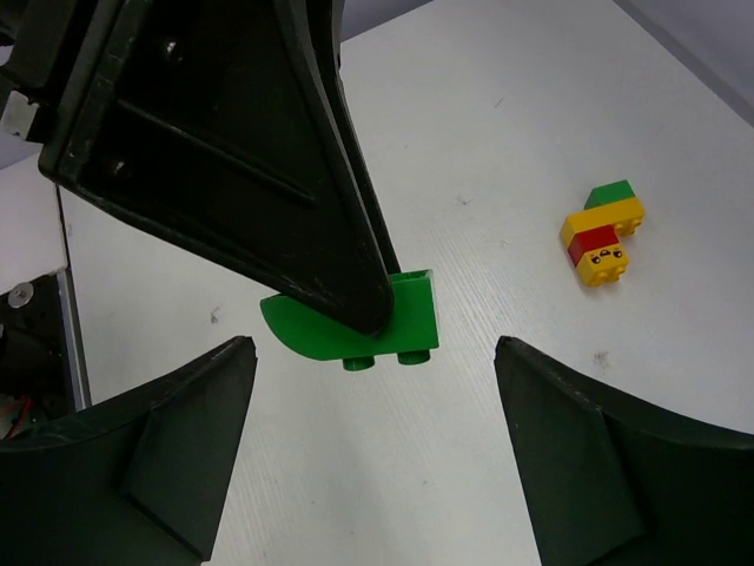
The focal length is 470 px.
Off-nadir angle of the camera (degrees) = 25
